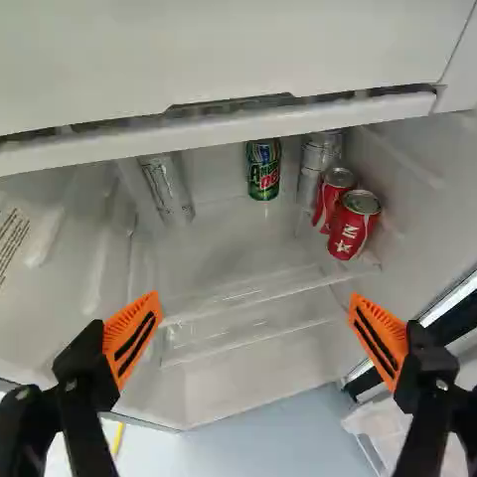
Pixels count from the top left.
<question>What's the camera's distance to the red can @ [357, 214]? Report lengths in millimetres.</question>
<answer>About 319 mm from the camera.</answer>
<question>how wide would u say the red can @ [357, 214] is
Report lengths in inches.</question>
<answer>Around 2.1 in across.</answer>
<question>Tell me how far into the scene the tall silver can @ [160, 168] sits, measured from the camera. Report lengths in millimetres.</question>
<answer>I'd estimate 351 mm.</answer>
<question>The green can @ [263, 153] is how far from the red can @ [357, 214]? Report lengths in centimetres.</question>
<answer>I get 19.5 cm.</answer>
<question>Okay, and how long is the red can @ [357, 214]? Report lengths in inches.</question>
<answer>4.3 in end to end.</answer>
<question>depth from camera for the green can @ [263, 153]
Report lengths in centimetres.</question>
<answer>About 41.1 cm.</answer>
